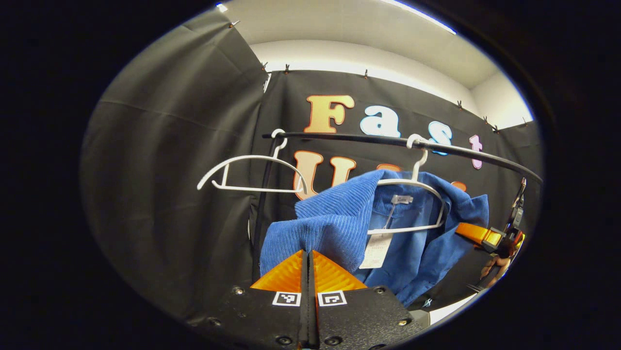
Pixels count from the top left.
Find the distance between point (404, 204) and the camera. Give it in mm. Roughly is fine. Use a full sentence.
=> The range from the camera to point (404, 204) is 223 millimeters.
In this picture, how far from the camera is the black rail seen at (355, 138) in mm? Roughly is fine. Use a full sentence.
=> Seen from the camera, the black rail seen at (355, 138) lies at a depth of 291 millimeters.
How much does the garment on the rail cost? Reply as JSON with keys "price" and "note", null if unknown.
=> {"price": null, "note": "can't tell the price from the photo"}
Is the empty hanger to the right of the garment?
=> No, it's to the left.
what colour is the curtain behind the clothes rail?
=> The curtain is black.
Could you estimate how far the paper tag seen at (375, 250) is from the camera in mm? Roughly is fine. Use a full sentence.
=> The image puts the paper tag seen at (375, 250) at a depth of 228 millimeters.
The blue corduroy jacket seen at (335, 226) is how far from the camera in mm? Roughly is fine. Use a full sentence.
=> From the lens, the blue corduroy jacket seen at (335, 226) is about 148 millimeters away.
